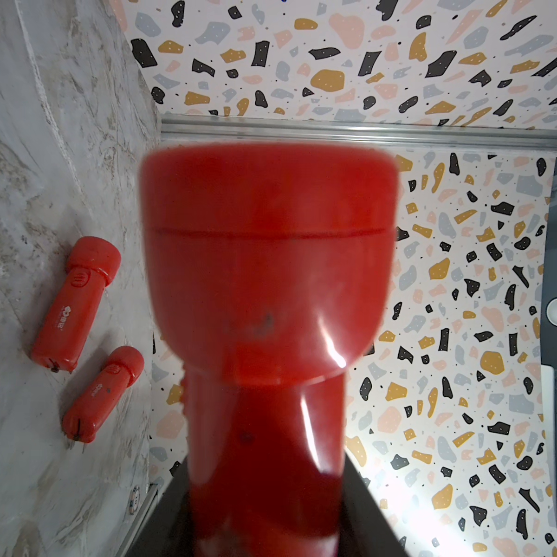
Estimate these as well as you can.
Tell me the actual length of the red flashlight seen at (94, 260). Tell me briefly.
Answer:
I'd say 4.8 inches.
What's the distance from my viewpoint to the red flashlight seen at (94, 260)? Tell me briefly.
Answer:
Estimated at 12.0 inches.
